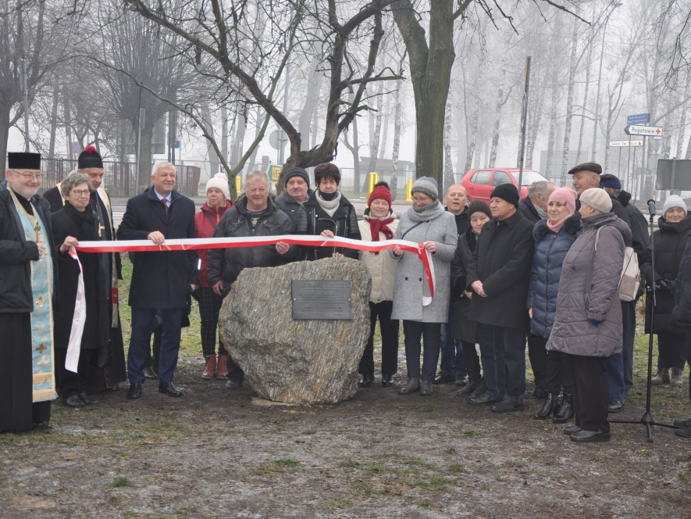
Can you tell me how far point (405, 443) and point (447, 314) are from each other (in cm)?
187

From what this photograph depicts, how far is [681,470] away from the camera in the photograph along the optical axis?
529cm

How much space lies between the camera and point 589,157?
73.9 metres

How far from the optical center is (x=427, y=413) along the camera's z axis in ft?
22.3

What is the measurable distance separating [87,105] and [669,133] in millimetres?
30670

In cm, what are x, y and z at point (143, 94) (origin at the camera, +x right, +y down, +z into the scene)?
(-738, -603, 2952)

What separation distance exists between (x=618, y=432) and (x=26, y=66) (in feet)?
80.0

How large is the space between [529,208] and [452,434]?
265 centimetres

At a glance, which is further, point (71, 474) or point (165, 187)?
point (165, 187)

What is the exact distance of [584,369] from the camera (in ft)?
19.6

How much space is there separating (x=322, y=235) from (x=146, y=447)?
271cm

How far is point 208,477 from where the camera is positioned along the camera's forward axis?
16.1 ft

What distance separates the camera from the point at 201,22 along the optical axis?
424 inches

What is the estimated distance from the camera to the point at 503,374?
7012 millimetres

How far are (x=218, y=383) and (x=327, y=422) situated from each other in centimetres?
187

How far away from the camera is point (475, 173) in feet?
82.5

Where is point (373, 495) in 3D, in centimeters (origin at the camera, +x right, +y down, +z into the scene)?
(16, 137, 469)

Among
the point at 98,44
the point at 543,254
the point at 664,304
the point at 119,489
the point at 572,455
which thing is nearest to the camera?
the point at 119,489

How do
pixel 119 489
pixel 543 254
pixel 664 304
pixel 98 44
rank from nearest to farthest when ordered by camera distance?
pixel 119 489 < pixel 543 254 < pixel 664 304 < pixel 98 44

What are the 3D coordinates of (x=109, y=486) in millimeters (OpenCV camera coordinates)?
(-1361, 1309, 4668)

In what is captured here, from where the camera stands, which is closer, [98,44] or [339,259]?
[339,259]

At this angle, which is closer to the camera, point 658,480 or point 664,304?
point 658,480

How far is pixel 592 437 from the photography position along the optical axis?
5.91m
